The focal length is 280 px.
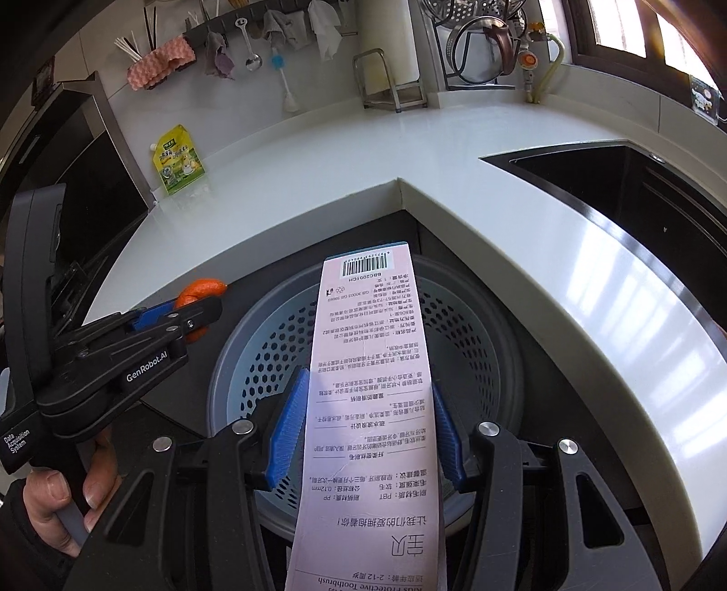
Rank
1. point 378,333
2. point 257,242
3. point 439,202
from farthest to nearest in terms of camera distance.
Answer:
point 257,242 → point 439,202 → point 378,333

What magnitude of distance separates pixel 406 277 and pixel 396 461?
0.091 metres

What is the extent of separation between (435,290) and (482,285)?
0.054 meters

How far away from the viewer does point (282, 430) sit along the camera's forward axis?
0.258 ft

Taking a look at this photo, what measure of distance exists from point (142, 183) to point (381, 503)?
88.7 cm

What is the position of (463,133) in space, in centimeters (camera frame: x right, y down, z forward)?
(14.0, -25.1, 32.4)

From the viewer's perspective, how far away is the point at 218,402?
0.714 ft

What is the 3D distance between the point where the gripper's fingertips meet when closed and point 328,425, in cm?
3.0

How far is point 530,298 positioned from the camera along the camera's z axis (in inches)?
5.52

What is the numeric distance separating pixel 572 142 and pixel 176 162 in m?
0.884

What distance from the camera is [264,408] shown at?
0.088 metres

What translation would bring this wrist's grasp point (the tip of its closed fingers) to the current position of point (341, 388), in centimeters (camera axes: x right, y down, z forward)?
(-1.1, -0.3, -1.4)

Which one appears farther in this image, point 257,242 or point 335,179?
point 335,179

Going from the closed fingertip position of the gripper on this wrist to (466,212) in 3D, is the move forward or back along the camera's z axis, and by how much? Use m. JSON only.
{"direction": "forward", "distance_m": 0.056}

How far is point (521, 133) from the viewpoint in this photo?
30.3 centimetres

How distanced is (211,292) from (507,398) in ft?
0.714

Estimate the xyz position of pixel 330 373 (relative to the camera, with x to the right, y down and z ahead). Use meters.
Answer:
(-0.016, 0.028, 0.122)

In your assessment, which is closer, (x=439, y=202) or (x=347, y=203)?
(x=439, y=202)

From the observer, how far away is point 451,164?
0.250 m

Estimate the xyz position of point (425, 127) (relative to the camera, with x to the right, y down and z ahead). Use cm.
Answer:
(9.7, -29.4, 37.4)

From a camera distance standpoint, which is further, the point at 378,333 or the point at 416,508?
the point at 378,333

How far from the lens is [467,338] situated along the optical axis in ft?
0.840

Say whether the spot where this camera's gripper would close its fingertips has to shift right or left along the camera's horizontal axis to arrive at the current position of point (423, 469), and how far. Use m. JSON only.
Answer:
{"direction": "right", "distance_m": 0.018}

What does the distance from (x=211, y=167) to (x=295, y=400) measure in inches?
30.87

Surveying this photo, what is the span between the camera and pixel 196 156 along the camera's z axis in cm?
57.3

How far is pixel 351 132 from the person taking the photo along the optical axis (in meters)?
0.443

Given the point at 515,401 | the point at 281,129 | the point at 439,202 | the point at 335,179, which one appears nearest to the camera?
the point at 515,401
